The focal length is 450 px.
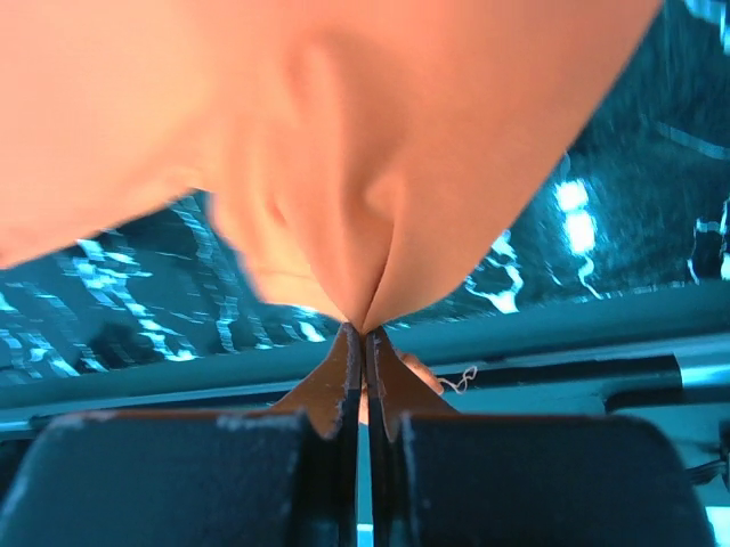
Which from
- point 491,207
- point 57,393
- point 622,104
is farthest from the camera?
point 57,393

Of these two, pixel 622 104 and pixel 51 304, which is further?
pixel 51 304

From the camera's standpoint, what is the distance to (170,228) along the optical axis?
9.43 inches

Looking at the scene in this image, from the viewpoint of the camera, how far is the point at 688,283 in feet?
0.58

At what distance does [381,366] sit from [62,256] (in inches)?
10.37

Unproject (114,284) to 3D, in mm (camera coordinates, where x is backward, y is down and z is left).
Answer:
(-277, 4, 159)

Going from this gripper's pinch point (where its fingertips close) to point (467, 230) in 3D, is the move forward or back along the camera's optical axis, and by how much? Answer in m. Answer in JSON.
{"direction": "forward", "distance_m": 0.031}

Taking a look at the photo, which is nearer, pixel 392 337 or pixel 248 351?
pixel 392 337

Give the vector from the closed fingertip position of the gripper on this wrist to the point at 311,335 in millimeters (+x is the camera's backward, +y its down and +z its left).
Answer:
(-99, 12, 30)

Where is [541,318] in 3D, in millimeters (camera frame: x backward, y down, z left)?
(-209, 19, -81)

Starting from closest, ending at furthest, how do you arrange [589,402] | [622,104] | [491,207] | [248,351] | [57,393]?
[622,104] < [491,207] < [589,402] < [248,351] < [57,393]

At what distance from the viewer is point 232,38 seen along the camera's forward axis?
176 millimetres

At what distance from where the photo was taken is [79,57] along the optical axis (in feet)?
0.67

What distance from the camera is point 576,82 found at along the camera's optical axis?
151 millimetres

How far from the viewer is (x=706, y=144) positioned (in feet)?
0.49

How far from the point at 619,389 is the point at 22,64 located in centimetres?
32.5

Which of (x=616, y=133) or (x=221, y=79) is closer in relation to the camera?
(x=616, y=133)

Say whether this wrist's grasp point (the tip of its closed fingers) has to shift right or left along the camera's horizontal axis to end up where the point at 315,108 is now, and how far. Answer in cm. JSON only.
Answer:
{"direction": "left", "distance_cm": 1.9}

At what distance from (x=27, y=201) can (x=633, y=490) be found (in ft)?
1.07

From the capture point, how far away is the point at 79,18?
0.19 meters

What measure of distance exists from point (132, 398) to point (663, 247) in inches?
13.93

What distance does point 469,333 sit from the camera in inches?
8.80

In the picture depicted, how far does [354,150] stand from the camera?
17.0cm

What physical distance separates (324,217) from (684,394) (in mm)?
178

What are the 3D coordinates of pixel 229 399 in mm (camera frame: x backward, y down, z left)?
(-300, 82, 94)

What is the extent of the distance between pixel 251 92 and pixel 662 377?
21.8cm

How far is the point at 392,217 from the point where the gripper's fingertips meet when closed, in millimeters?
51
